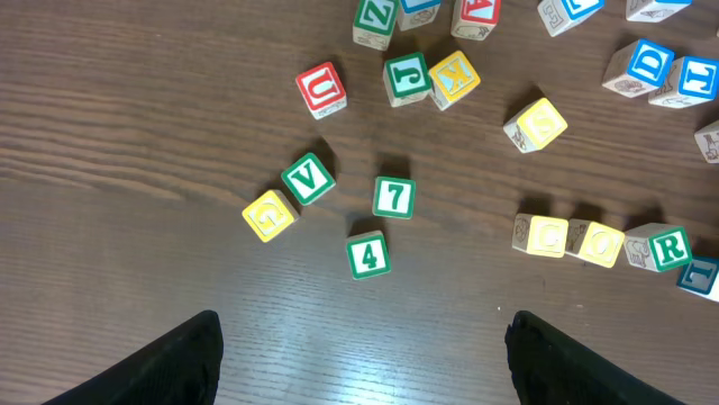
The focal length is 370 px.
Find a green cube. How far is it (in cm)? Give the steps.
Pixel: (308, 179)
Edge pixels: (295, 163), (321, 196)
Span in the image = sqrt((321 - 295)^2 + (196 - 163)^2) = 42 px
Physical span: about 3.2 cm
Depth = focal length * physical span / span in the image = 370 * 3.2 / 42 = 28.2 cm
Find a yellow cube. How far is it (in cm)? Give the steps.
Pixel: (271, 214)
Edge pixels: (253, 228), (287, 201)
Span in the image = sqrt((287 - 253)^2 + (228 - 201)^2) = 43 px
Physical span: about 3.3 cm
Depth = focal length * physical span / span in the image = 370 * 3.3 / 43 = 28.4 cm
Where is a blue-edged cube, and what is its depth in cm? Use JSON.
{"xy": [640, 63], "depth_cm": 28.0}
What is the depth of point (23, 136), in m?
0.306
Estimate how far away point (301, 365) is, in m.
0.314
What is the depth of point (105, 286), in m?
0.310
